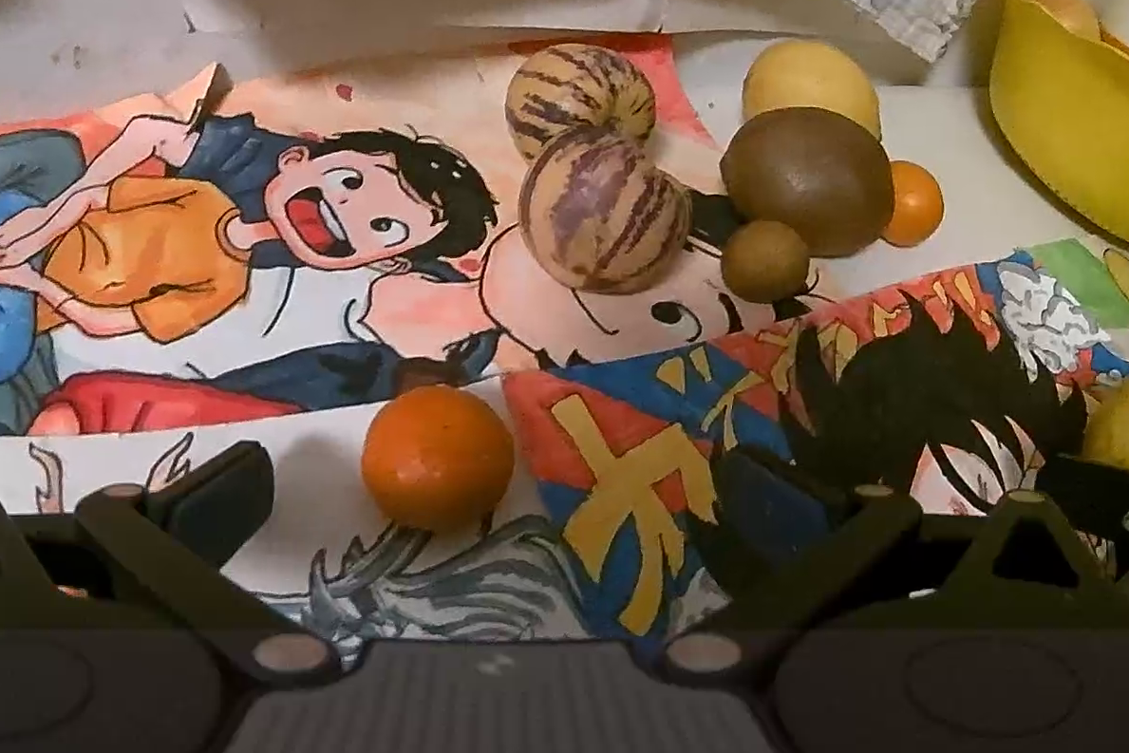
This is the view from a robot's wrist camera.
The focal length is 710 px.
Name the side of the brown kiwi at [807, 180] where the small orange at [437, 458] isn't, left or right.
right
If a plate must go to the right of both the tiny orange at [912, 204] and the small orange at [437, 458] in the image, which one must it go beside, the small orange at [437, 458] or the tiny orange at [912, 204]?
the tiny orange
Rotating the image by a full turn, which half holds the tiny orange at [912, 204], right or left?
right
